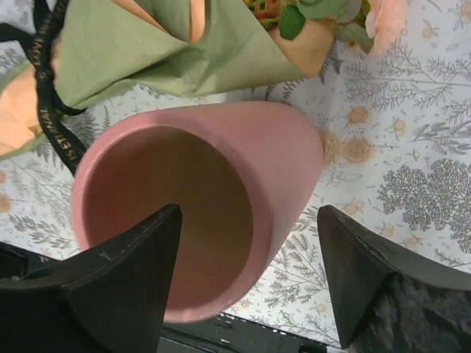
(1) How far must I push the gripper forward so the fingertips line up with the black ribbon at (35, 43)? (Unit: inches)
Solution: 10.6
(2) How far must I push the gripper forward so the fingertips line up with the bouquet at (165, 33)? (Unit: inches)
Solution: 8.7
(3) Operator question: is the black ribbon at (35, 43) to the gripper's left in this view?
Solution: yep
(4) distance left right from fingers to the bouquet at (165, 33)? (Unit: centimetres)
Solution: 8.0 left
